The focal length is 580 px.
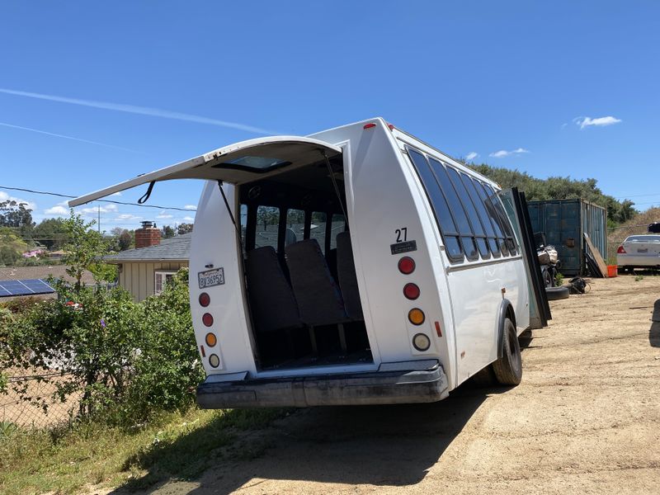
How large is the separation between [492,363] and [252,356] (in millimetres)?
2635

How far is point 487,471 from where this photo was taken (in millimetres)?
4312

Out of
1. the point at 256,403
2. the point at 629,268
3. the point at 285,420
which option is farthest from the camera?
the point at 629,268

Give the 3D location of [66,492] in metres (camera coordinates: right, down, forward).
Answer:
(-2.23, 2.07, 4.86)

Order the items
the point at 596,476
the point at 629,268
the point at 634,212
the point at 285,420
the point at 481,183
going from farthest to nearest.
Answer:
the point at 634,212 → the point at 629,268 → the point at 481,183 → the point at 285,420 → the point at 596,476

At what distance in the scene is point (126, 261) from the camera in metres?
22.7

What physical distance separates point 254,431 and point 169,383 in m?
1.55

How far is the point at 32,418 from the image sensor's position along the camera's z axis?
7.62m

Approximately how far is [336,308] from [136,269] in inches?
769

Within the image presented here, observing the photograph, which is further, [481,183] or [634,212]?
[634,212]

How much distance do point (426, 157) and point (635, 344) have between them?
15.8ft

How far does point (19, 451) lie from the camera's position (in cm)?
605

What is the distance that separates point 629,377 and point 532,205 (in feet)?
49.4

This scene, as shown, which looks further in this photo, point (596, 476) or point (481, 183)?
point (481, 183)

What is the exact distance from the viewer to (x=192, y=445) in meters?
5.61

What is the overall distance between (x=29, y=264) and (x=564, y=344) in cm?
4678

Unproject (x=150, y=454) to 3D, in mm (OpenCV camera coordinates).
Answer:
(-1728, 1990, 5539)

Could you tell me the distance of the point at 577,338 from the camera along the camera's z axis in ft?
29.7

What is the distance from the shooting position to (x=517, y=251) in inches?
320

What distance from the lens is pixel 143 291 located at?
23.3m

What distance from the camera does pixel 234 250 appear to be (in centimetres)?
525

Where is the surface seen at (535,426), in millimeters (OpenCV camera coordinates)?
(1847, 1602, 5160)

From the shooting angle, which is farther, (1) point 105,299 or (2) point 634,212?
(2) point 634,212
